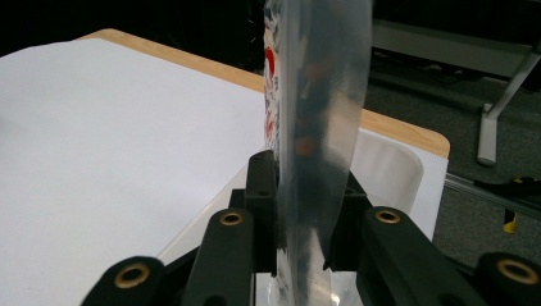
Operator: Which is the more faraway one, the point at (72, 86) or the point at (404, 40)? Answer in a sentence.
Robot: The more distant is the point at (404, 40).
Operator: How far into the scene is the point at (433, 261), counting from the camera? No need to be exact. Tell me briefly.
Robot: About 55 millimeters.
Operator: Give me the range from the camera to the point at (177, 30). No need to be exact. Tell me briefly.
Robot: 1493 millimeters.
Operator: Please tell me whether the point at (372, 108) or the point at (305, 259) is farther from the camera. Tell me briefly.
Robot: The point at (372, 108).
